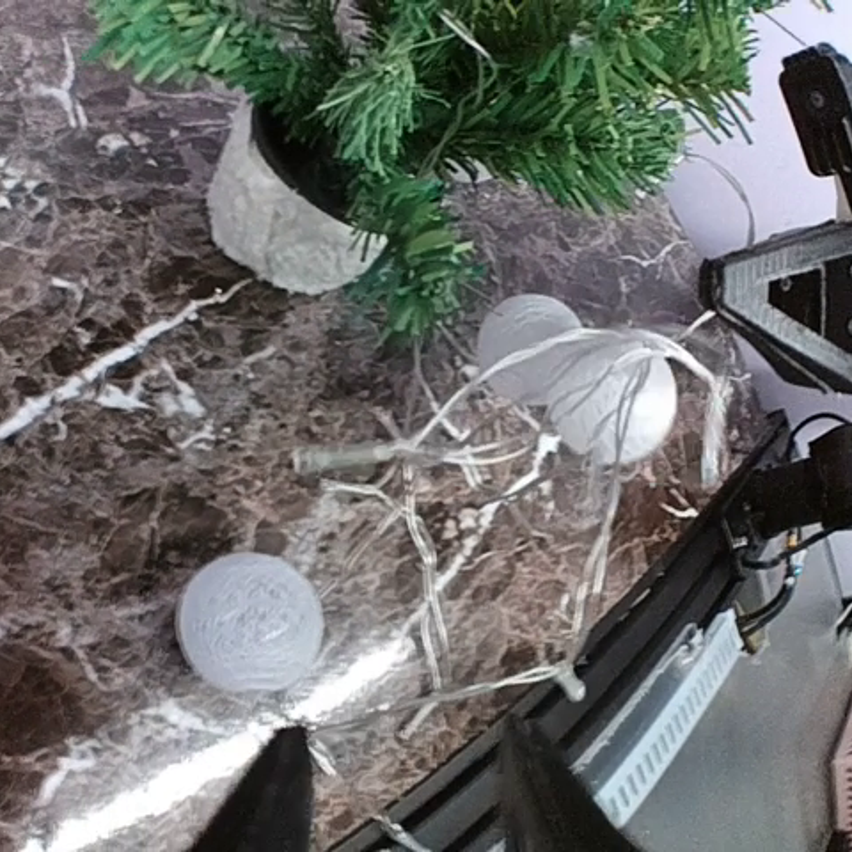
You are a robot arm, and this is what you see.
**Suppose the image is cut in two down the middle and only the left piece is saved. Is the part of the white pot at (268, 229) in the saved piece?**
Yes.

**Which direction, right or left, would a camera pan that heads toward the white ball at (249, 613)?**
Left.

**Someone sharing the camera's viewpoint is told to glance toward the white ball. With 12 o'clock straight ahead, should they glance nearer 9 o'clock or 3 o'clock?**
9 o'clock.

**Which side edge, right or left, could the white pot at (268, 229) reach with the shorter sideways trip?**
Left.

